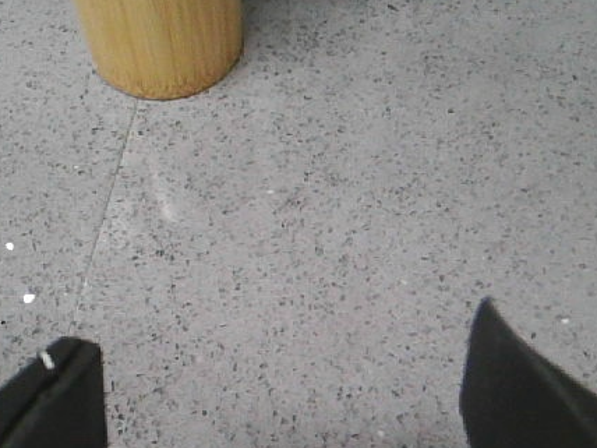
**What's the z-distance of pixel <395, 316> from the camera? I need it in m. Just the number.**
0.286

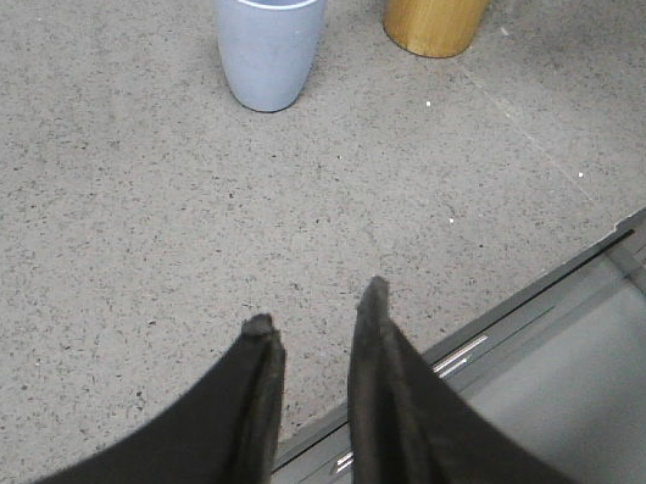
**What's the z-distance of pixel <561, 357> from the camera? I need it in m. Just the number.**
1.212

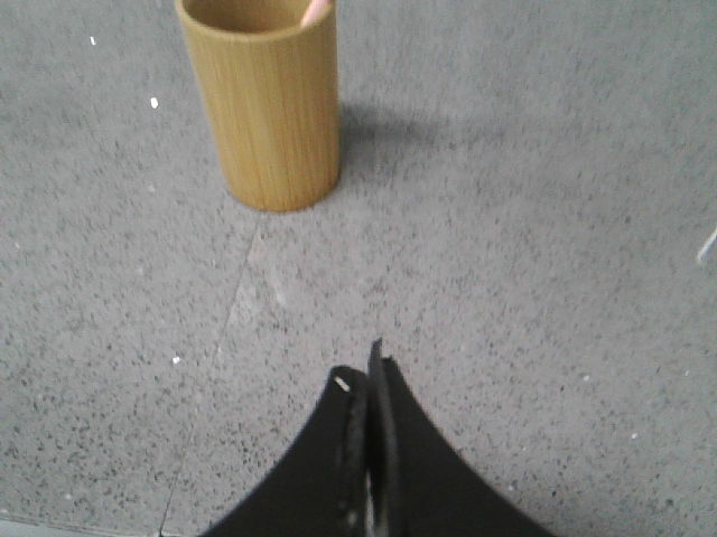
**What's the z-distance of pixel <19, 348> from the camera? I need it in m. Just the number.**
0.311

